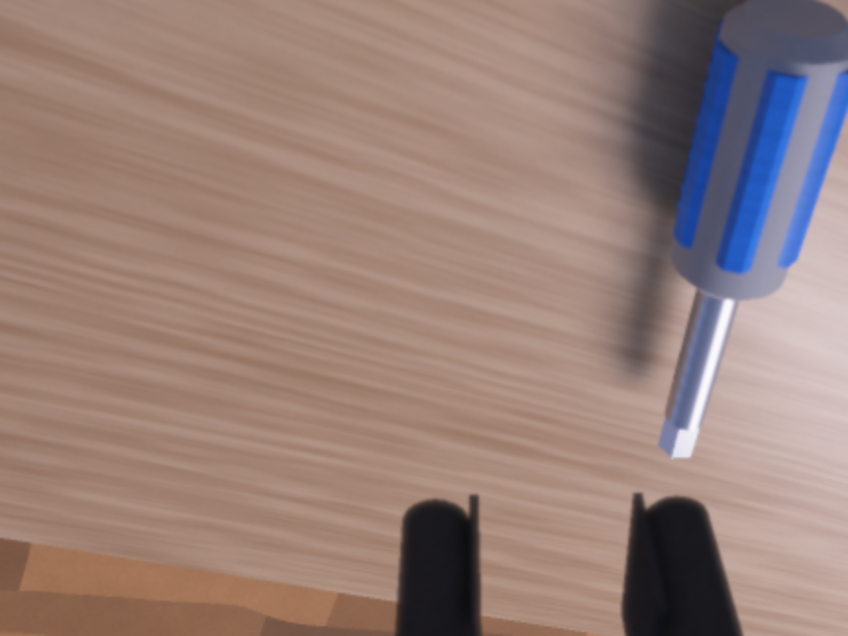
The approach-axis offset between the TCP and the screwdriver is 5.5 cm.
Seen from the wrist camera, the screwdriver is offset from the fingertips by 3.6 cm to the right.
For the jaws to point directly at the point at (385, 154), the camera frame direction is up.
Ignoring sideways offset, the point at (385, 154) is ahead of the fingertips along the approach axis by 7.1 cm.
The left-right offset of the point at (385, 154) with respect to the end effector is 2.5 cm to the left.
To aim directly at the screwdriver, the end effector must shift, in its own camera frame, up.
